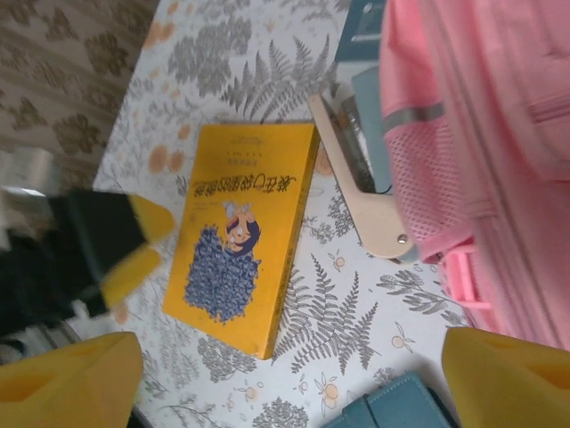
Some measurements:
[request] Is the tool tip closer to the teal notebook @ (365, 82) or the blue book @ (359, 45)?
(A) the blue book
(B) the teal notebook
[reply] (B) the teal notebook
